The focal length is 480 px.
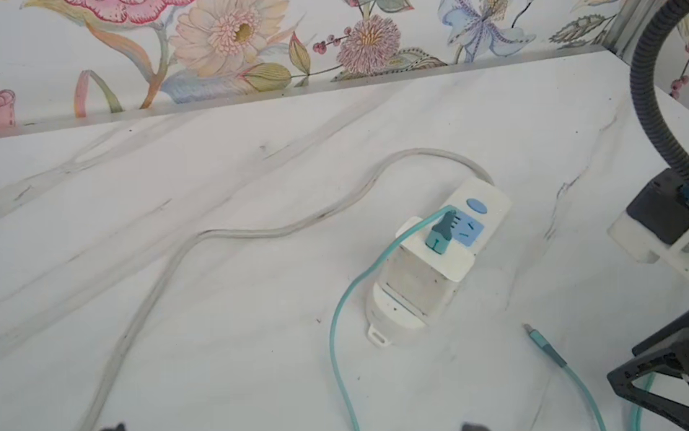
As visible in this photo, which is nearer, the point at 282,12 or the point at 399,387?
the point at 399,387

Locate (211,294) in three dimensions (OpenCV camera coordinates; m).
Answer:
(-0.112, 0.059, 0.395)

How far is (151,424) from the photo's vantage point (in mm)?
326

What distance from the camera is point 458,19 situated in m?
0.677

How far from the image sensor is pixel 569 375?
41.3cm

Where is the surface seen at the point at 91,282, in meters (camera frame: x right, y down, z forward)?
(-0.207, 0.050, 0.380)

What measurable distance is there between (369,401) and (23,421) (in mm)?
235

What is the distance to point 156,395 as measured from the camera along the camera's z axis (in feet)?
1.109

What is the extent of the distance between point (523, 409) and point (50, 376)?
0.344m

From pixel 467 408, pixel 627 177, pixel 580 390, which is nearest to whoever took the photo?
pixel 467 408

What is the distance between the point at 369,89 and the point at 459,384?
36.2 centimetres

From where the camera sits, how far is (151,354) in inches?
13.99

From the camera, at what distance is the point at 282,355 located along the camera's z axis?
0.375 metres

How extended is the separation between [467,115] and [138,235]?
415 mm

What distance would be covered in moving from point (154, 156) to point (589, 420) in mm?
435

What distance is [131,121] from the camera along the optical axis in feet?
1.664

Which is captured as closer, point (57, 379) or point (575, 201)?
point (57, 379)

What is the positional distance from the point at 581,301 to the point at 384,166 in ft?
0.705

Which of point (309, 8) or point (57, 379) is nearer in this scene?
point (57, 379)

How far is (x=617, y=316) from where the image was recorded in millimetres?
461

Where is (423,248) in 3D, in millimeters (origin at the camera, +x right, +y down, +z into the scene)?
(54, 21, 357)

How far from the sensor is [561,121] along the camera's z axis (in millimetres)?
645

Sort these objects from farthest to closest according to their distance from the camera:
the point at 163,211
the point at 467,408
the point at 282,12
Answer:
1. the point at 282,12
2. the point at 163,211
3. the point at 467,408
